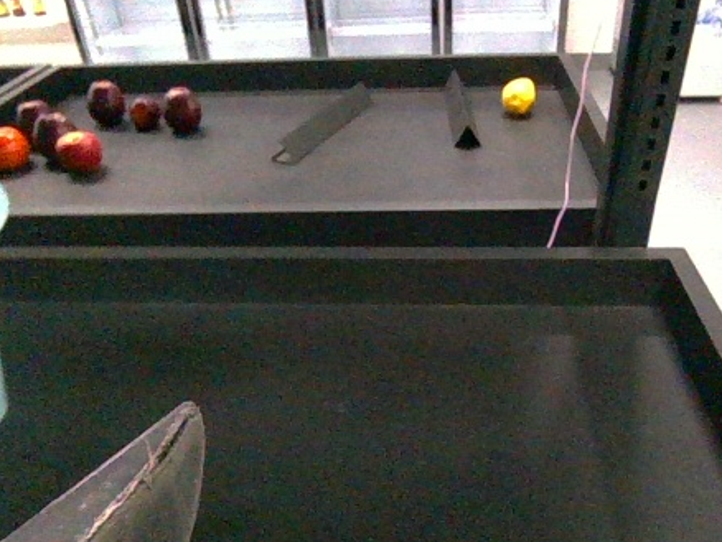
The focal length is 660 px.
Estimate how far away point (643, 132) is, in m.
0.723
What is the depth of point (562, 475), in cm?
60.1
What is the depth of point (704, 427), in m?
0.648
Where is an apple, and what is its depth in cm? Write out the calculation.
Location: (106, 102)
Endpoints: (105, 79), (105, 127)
Span in the image = 127 - 79 = 48 px
Real span ~ 9.8 cm
Depth = focal length * real span / span in the image = 660 * 9.8 / 48 = 134.8 cm
